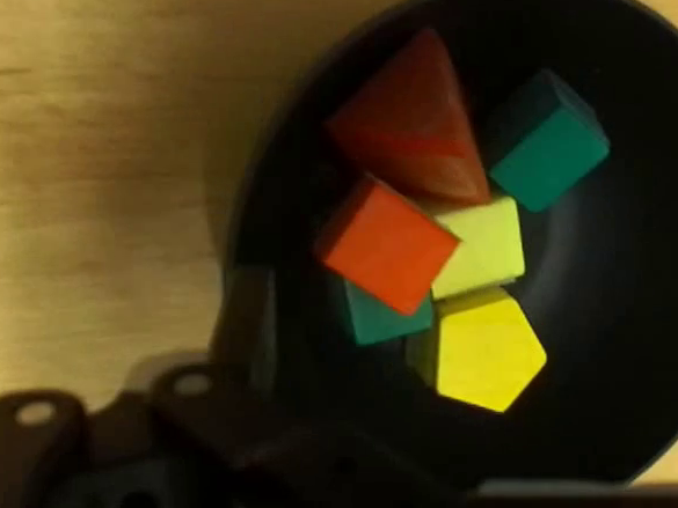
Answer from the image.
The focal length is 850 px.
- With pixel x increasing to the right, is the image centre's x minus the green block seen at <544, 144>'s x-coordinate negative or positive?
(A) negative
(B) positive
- (A) negative
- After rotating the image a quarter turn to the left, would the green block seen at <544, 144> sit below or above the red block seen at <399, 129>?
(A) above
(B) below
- (A) above
